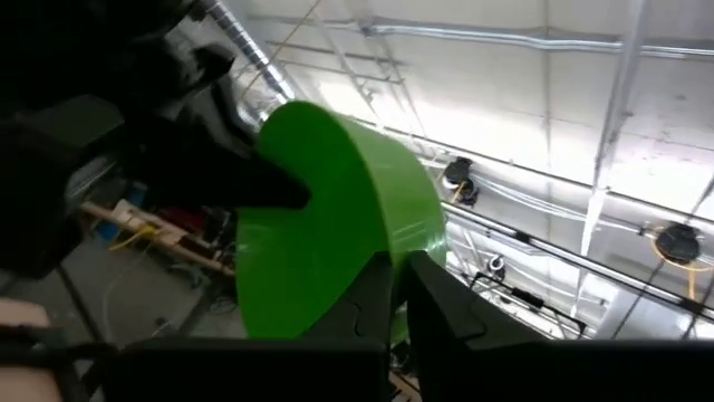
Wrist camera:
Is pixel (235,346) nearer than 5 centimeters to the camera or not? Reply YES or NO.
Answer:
YES.
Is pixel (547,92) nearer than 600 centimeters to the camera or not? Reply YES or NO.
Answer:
YES.
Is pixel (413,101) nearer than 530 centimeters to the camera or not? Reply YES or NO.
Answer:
YES.
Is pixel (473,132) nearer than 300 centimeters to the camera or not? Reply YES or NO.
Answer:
NO.
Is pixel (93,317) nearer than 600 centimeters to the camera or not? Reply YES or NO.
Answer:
YES.
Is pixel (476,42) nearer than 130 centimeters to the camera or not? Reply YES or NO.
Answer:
NO.
